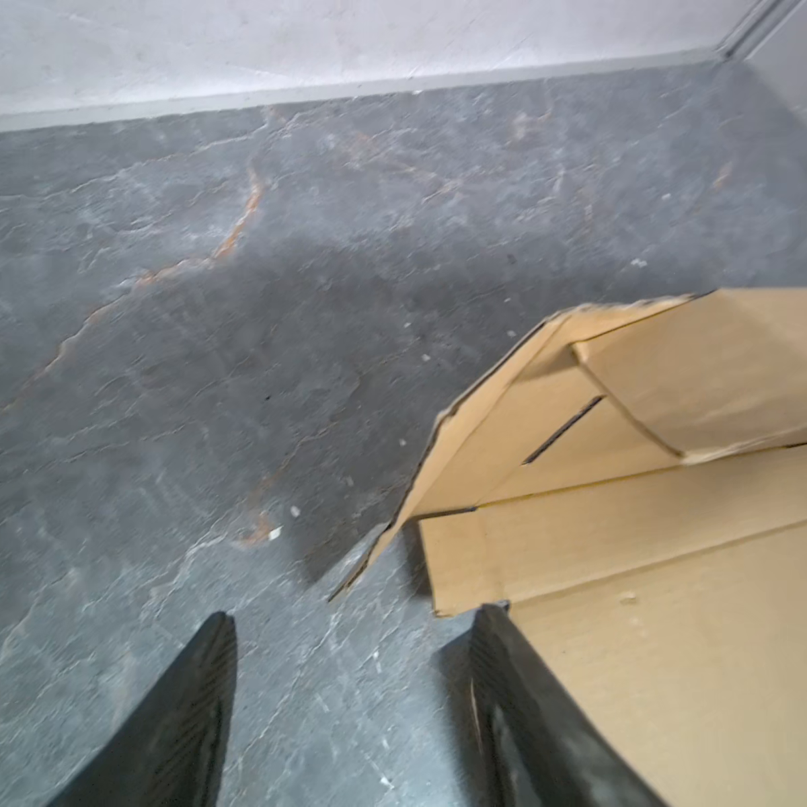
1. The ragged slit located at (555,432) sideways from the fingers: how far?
8.6 cm right, approximately.
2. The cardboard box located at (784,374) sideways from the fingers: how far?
11.2 cm right, approximately.
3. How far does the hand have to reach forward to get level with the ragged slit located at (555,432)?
9.9 cm from the fingertips.
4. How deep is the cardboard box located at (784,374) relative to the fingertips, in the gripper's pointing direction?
Around 4.2 cm to go.
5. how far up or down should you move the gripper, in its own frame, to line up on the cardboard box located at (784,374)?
Shift 3.7 cm up.
